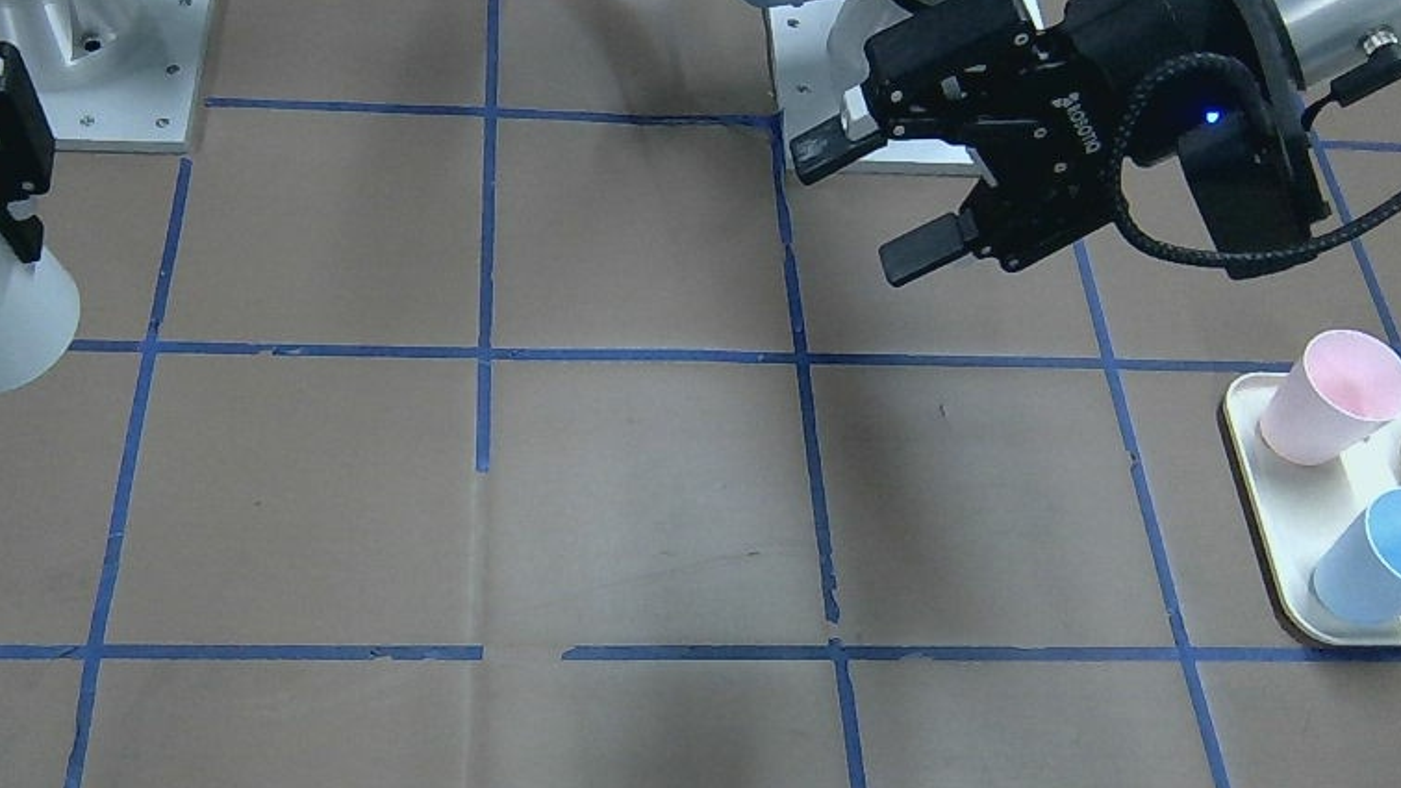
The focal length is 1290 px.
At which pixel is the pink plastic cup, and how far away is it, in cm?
(1346, 386), 93.8 cm
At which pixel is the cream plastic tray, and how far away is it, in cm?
(1355, 547), 85.1 cm
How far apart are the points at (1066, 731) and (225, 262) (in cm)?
69.5
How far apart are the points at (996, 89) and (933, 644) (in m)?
0.460
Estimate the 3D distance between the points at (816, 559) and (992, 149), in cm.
42.3
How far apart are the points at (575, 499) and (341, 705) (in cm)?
21.4
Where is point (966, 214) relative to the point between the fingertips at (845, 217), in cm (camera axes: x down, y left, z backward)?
-0.5, -5.8, -1.8
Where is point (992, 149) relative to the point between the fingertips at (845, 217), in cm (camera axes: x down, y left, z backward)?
-2.0, -5.1, 4.3
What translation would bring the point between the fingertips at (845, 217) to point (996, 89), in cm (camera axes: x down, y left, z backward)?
-3.8, -4.5, 6.4
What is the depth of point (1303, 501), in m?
0.939
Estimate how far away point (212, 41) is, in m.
1.111
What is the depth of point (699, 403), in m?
0.953
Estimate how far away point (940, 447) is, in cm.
94.5
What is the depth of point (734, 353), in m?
0.982
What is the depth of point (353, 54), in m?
1.115
